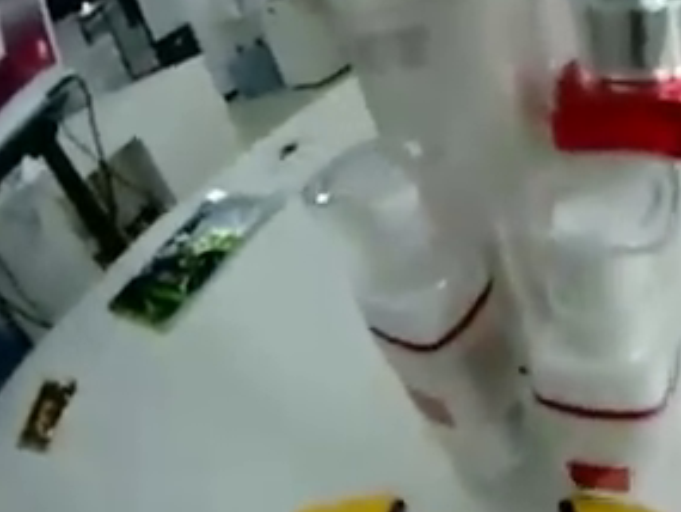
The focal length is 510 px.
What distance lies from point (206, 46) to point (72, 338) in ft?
14.66

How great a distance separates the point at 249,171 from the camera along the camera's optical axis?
51.3 cm

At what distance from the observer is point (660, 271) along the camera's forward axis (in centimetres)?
7.4

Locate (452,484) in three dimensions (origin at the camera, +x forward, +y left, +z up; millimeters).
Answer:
(167, -38, -84)

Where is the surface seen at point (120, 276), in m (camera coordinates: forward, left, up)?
(0.456, 0.217, -0.017)

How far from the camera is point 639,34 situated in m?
0.07

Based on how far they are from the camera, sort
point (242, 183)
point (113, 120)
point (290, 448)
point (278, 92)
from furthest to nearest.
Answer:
point (278, 92), point (113, 120), point (242, 183), point (290, 448)

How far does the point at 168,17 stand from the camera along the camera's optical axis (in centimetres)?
426.6

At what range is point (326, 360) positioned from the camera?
24.8 cm

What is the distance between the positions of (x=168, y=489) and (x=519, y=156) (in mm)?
225

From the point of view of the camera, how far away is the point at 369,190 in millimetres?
110

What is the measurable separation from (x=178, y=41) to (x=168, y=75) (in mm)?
2993

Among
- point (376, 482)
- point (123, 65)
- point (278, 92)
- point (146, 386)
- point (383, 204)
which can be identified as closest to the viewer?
point (383, 204)

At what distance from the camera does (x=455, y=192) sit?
11.1cm

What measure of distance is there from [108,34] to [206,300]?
18.965 feet

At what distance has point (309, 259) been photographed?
32.8 cm

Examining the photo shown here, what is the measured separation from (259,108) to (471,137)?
4.13 metres

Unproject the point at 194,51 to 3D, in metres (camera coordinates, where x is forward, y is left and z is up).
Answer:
(4.398, 1.488, 1.908)

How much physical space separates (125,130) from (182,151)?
10.64 inches

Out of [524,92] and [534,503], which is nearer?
[524,92]

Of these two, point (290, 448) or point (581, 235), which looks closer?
point (581, 235)

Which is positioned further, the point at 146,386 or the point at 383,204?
the point at 146,386

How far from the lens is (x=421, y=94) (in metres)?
0.10
